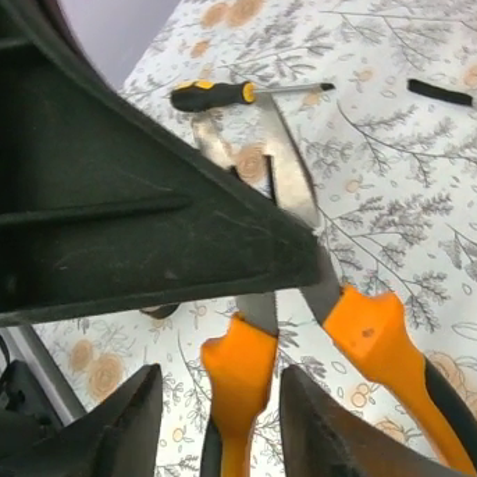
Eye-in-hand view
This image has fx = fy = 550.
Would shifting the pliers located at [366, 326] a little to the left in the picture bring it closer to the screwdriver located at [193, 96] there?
yes

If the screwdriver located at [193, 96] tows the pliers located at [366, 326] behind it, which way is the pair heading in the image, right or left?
left

